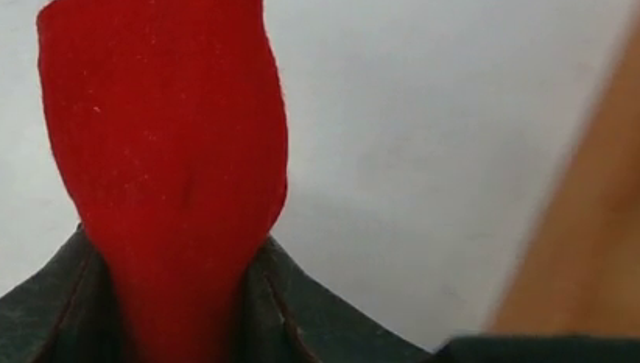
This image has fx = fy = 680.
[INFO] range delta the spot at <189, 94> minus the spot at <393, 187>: -8 in.
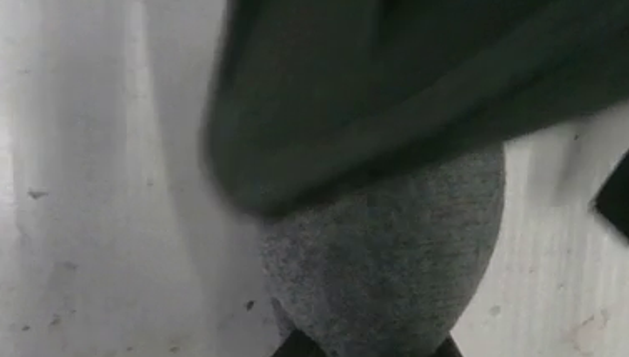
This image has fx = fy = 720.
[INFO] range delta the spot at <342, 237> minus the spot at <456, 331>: -2 in.
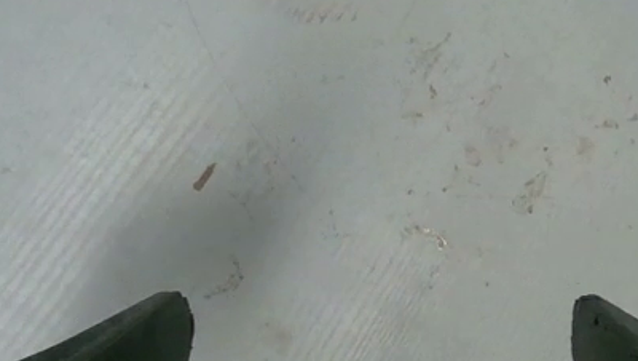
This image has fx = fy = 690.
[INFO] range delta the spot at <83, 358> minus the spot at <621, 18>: -8 in.
